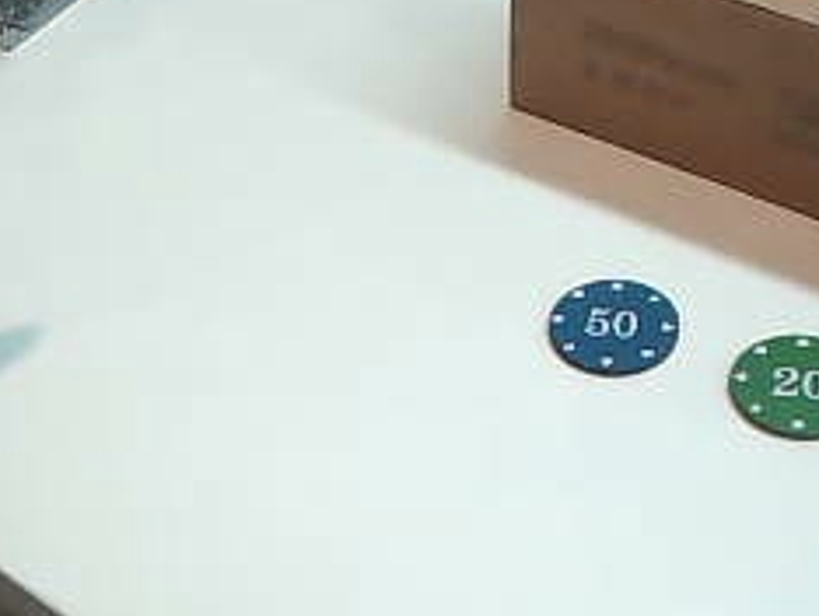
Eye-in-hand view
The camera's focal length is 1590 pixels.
### In the picture, if the green chip at [796, 383] slid a little to the left, would the sideways gap between the green chip at [796, 383] and the blue chip at [617, 327] widen?
No

### Suppose the picture is spun 180°: on which side of the green chip at [796, 383] does the blue chip at [617, 327] land, left or right?
Right

